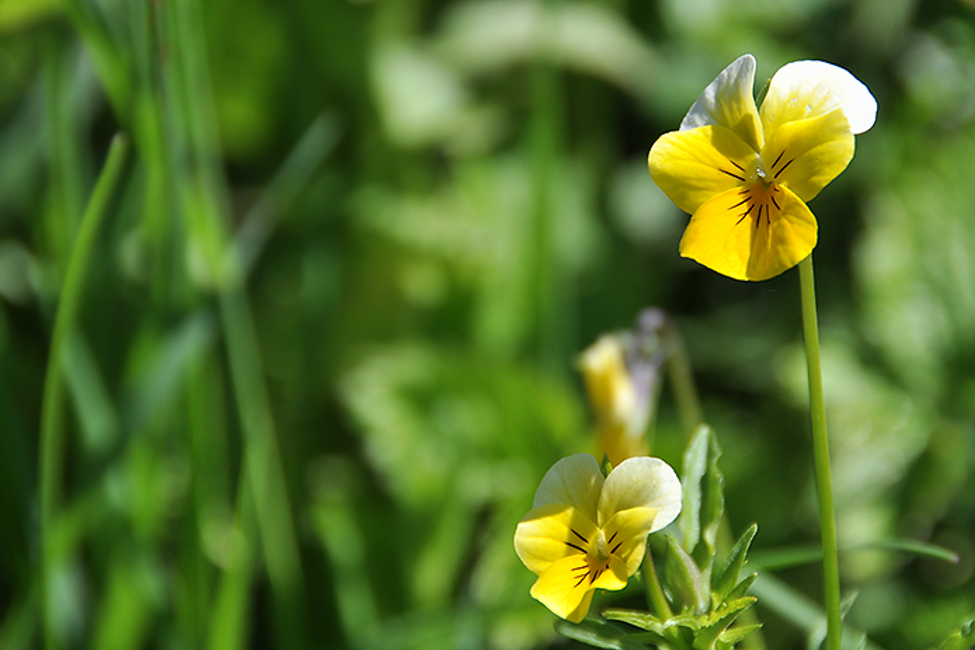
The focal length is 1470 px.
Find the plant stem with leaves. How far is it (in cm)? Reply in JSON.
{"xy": [824, 475], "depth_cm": 14.1}
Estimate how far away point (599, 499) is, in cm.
14.6
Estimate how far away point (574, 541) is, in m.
0.147
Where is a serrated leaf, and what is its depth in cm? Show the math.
Location: (702, 496)
Opposite edges: (703, 424), (703, 570)
Size in pixels = 570 − 424 = 146 px
Actual size ≈ 1.6 cm
Depth = focal length × actual size / size in pixels = 1470 × 1.6 / 146 = 16.1 cm
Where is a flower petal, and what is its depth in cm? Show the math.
Location: (752, 233)
Opposite edges: (682, 247), (817, 225)
Size in pixels = √((817 − 682)² + (247 − 225)²) = 137 px
Actual size ≈ 1.3 cm
Depth = focal length × actual size / size in pixels = 1470 × 1.3 / 137 = 13.9 cm
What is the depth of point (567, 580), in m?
0.141
